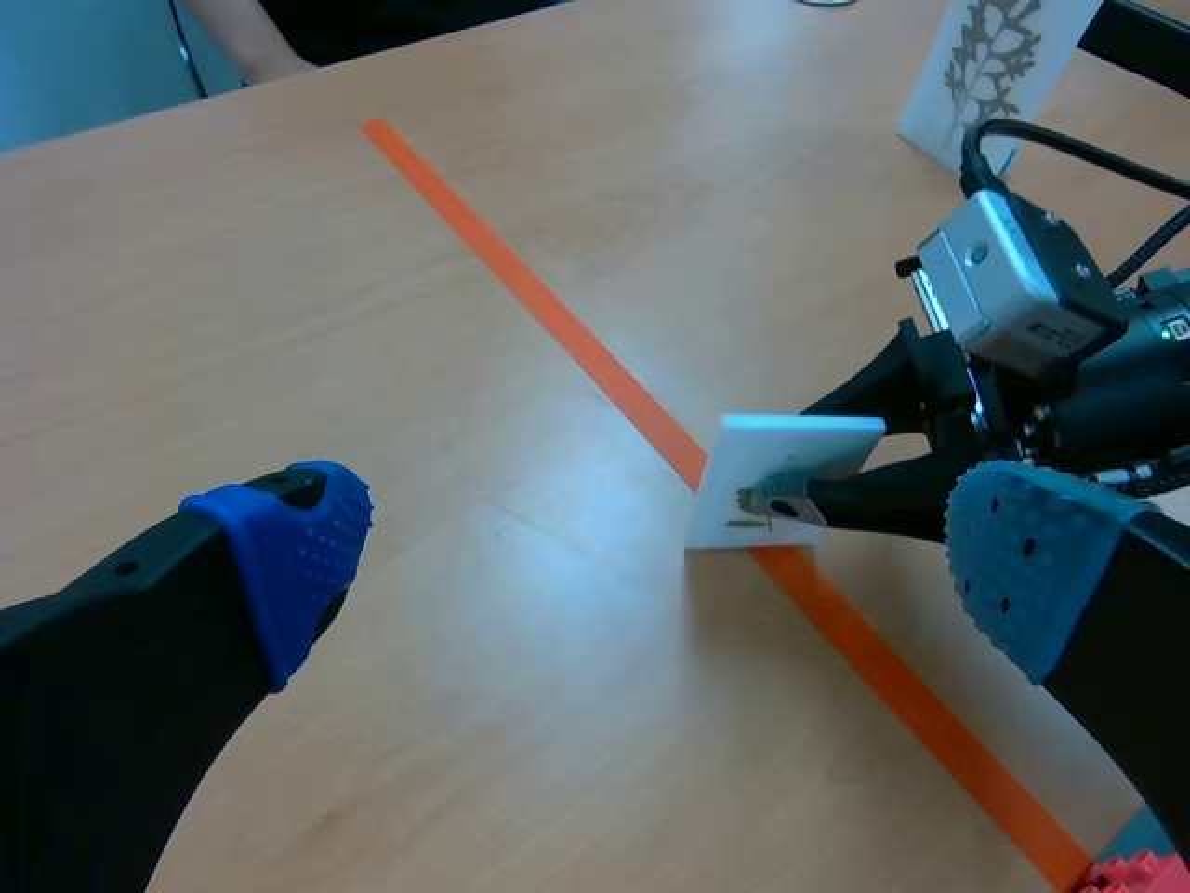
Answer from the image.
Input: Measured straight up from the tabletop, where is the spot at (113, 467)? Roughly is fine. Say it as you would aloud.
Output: zero millimetres
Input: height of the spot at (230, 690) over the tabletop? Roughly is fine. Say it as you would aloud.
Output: two hundred four millimetres
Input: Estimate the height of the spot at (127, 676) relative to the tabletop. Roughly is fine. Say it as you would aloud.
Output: two hundred twenty millimetres
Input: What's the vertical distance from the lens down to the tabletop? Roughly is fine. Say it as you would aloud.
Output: two hundred ninety-three millimetres
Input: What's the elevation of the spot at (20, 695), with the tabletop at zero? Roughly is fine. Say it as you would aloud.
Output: two hundred thirty millimetres
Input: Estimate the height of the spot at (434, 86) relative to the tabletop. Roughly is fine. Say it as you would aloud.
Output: zero millimetres
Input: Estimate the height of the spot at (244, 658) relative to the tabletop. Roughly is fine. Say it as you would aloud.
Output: two hundred four millimetres
